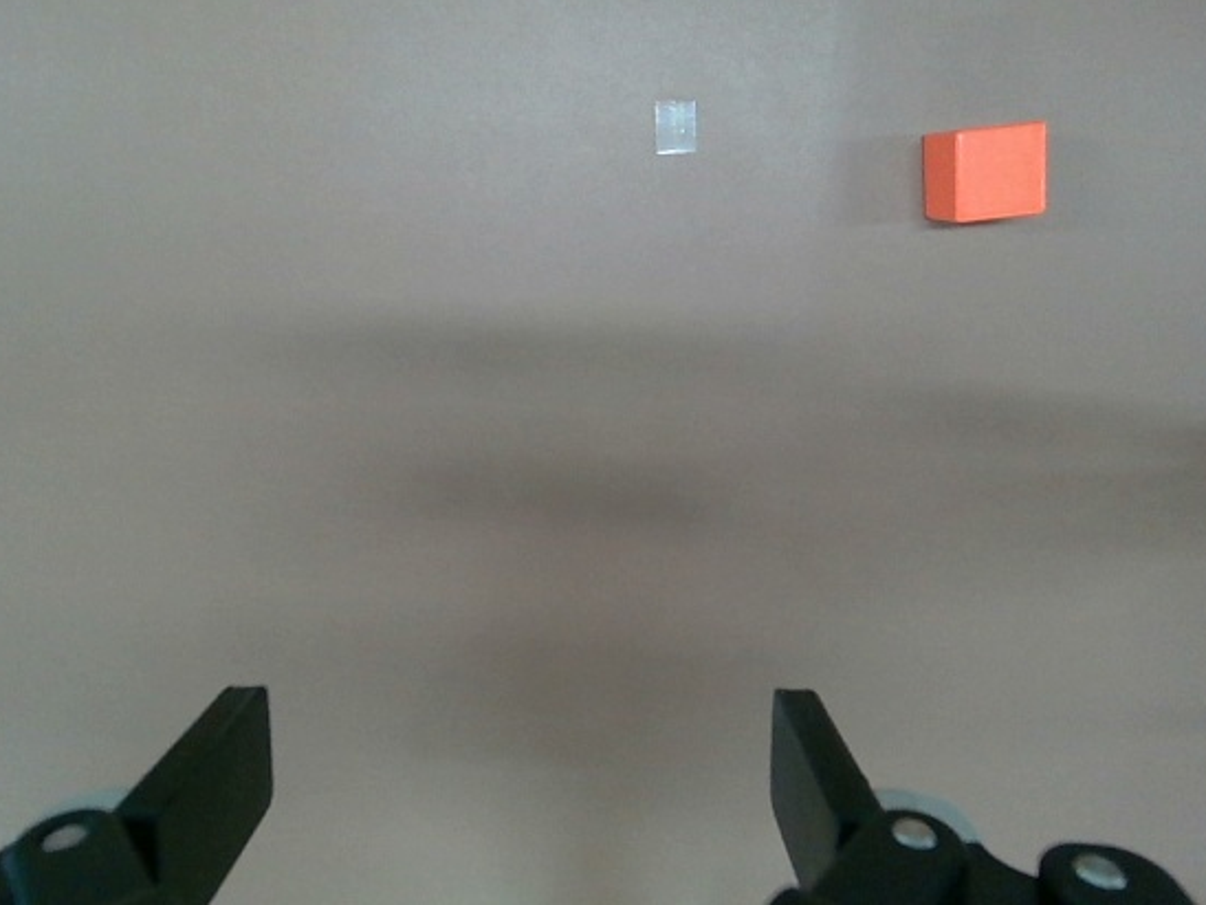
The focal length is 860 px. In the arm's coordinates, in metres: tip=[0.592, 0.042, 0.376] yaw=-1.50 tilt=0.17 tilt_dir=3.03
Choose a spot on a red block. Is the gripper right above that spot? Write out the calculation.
Red block: pixel (982, 172)
Where the gripper would land: (578, 332)
Error right in the image ≈ 0.223 m
Error up in the image ≈ 0.093 m
Image right, in the arm's axes = (cos(yaw), sin(yaw)) = (cos(-1.50), sin(-1.50)) = (0.071, -0.997)
Image up, in the arm's axes = (-sin(yaw), cos(yaw)) = (0.997, 0.071)
Move = error right × image right + error up × image up = 0.223 × (0.071, -0.997) + 0.093 × (0.997, 0.071) = (0.109, -0.216) m
New position = tip + move = (0.592, 0.042) + (0.109, -0.216) = (0.701, -0.174) m
Distance to move = √(0.109² + (-0.216)²) = 0.242 m
Lined up (within 0.02 m)? 0.242 ≥ 0.02, so no
